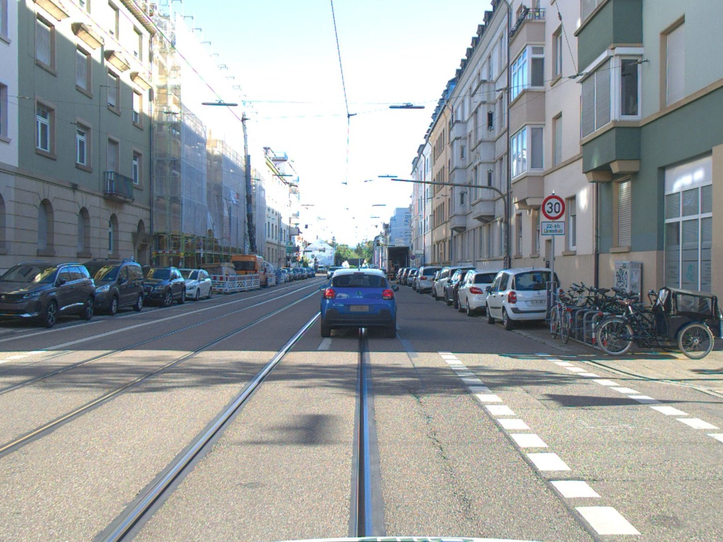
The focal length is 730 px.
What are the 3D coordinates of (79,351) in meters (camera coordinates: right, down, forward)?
(-5.09, 1.39, 13.33)

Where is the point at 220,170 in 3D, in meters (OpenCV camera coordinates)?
(-10.41, -7.12, 54.22)

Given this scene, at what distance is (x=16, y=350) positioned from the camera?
1381 centimetres

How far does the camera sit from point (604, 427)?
6.90 m

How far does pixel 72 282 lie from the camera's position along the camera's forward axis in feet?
69.7

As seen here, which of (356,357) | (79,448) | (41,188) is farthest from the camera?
(41,188)

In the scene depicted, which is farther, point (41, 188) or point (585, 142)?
point (41, 188)

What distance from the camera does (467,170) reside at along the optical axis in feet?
176

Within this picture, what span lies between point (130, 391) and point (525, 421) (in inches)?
190

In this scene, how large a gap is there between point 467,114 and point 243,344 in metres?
42.5

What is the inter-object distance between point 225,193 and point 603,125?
38.6 metres

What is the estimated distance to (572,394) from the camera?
8.69 metres

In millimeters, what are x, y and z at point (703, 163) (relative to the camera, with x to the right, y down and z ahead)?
(7994, -2401, 16876)

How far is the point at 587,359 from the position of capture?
12.3 m

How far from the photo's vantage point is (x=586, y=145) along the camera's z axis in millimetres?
22727

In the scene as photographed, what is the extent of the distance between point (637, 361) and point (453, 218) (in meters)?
44.2

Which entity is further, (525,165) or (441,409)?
(525,165)

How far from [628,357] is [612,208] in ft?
36.1

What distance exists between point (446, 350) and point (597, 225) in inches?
490

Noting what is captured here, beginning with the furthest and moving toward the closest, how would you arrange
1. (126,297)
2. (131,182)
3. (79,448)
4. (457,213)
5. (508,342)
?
(457,213) → (131,182) → (126,297) → (508,342) → (79,448)

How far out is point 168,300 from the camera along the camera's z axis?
30.9m

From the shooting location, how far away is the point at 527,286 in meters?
18.8

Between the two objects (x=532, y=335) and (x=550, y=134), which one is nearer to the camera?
(x=532, y=335)
